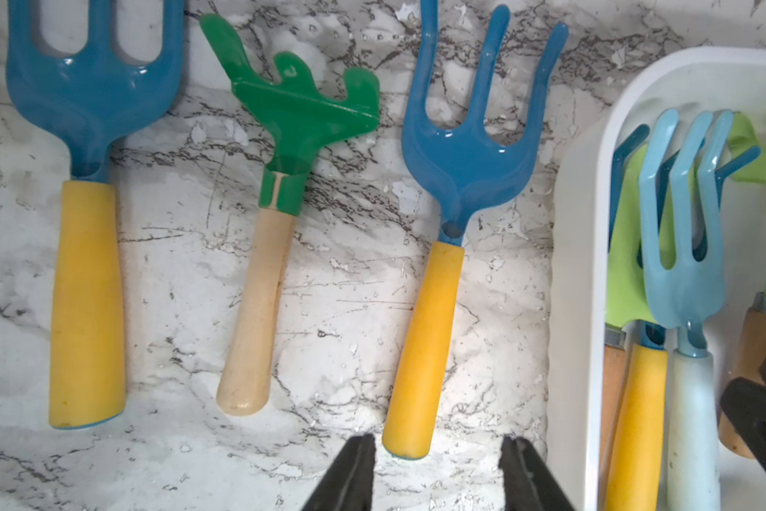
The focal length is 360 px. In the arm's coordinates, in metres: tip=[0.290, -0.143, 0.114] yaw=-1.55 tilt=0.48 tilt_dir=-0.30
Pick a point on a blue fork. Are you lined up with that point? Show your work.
Blue fork: pixel (89, 97)
Spot straight below the gripper: (407, 354)
Gap right in the picture ≈ -0.144 m
Gap up in the picture ≈ 0.115 m
Picture right, in the arm's axes = (cos(yaw), sin(yaw)) = (cos(-1.55), sin(-1.55)) = (0.021, -1.000)
Picture up, in the arm's axes = (-sin(yaw), cos(yaw)) = (1.000, 0.021)
Move = gap right × picture right + gap up × picture up = -0.144 × (0.021, -1.000) + 0.115 × (1.000, 0.021) = (0.112, 0.146) m
New position = tip + move = (0.290, -0.143) + (0.112, 0.146) = (0.402, 0.003) m
Length of the move = √(0.112² + 0.146²) = 0.184 m
Lined up (within 0.02 m)? 0.184 ≥ 0.02, so no
